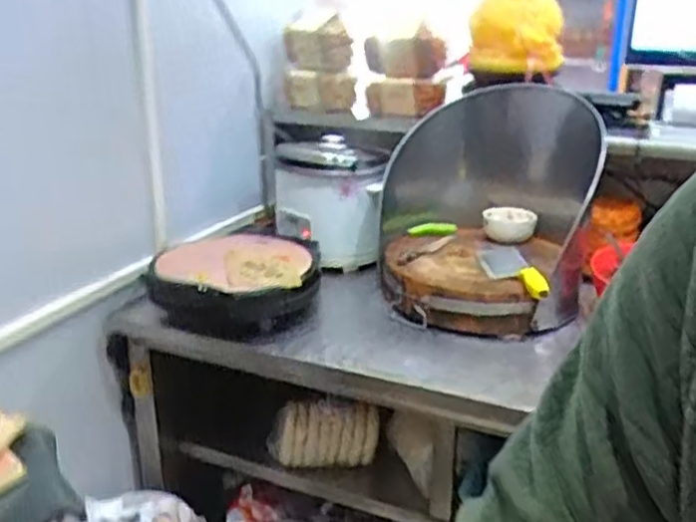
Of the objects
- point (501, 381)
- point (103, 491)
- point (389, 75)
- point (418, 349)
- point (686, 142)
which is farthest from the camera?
point (389, 75)

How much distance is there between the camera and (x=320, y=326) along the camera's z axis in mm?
1310

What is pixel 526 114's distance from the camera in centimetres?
147.7

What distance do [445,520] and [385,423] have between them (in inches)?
7.63

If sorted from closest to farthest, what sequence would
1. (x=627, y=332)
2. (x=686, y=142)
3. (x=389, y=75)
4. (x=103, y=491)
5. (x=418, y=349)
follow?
(x=627, y=332) < (x=418, y=349) < (x=686, y=142) < (x=103, y=491) < (x=389, y=75)

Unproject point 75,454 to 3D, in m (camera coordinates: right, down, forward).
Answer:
(-0.560, 0.398, 1.508)

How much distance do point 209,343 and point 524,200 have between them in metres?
0.693

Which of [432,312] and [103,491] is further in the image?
[103,491]

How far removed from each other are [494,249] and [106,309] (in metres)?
0.743

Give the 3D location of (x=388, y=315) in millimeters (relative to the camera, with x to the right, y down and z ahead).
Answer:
(76, 102, 1375)

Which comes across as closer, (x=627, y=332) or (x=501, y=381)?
(x=627, y=332)

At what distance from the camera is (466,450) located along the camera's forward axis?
123.9 cm

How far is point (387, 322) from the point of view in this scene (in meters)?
1.362

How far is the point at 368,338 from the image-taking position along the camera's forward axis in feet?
4.253

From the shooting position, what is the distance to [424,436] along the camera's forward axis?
128.6 centimetres

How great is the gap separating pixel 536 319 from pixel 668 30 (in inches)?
24.16

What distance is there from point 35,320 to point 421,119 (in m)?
0.860

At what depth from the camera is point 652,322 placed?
0.279 m

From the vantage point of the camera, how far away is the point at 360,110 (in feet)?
5.799

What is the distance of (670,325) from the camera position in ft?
0.892

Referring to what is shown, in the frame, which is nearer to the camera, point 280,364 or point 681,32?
point 280,364

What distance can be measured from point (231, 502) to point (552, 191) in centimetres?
92.8

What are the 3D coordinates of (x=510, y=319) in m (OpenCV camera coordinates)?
(0.282, 0.101, 1.278)
